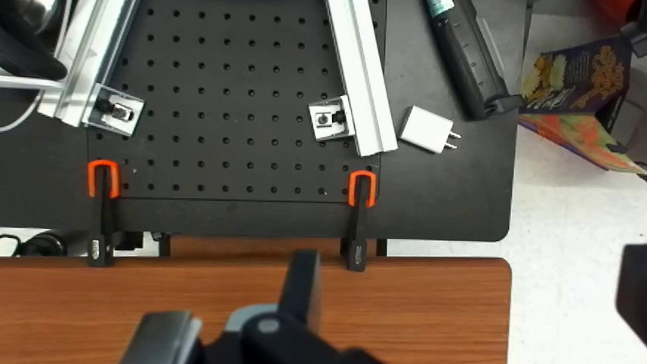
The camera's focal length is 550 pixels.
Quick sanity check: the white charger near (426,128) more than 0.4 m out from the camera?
Yes.
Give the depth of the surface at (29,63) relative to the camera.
I'd say 0.498 m.
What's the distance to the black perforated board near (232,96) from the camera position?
0.594 m.
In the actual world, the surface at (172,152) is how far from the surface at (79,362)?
About 0.247 m apart.
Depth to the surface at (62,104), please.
Somewhere near 0.574 m.
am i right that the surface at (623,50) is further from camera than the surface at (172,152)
Yes.
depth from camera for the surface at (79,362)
Around 0.614 m.
